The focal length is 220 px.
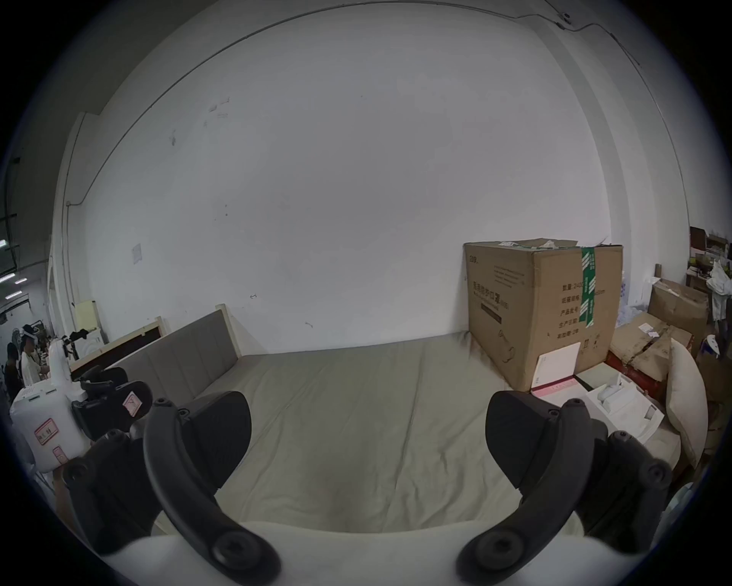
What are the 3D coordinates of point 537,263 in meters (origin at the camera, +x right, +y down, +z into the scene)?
(0.488, -0.086, 0.487)

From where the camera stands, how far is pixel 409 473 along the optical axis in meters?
0.42

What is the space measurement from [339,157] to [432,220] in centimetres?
59.9

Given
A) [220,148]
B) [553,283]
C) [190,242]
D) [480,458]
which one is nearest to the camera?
[480,458]

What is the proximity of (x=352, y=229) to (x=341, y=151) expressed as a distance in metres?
0.45

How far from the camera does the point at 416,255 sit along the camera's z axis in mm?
1110

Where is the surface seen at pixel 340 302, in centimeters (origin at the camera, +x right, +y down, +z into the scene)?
(-14.0, 5.2, 119.7)

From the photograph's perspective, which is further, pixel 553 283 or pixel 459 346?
pixel 459 346

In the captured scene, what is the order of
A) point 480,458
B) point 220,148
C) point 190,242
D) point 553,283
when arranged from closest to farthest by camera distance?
1. point 480,458
2. point 553,283
3. point 220,148
4. point 190,242

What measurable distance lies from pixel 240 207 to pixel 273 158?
354 millimetres

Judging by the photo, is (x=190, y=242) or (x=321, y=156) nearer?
(x=321, y=156)

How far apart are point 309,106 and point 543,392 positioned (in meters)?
1.78

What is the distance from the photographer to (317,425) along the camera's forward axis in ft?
2.14

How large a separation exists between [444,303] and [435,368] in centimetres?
41.2

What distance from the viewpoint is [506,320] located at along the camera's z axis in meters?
0.70

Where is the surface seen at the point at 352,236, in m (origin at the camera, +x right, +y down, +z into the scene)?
(-0.070, -0.297, 1.110)

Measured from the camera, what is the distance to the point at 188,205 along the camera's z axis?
1111mm

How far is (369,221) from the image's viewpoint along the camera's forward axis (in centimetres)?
108.5

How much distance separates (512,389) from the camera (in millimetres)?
633

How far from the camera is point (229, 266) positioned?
1.19 metres

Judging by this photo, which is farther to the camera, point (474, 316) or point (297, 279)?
point (297, 279)

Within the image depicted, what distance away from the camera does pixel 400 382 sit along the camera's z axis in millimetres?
836

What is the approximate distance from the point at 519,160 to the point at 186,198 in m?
2.20
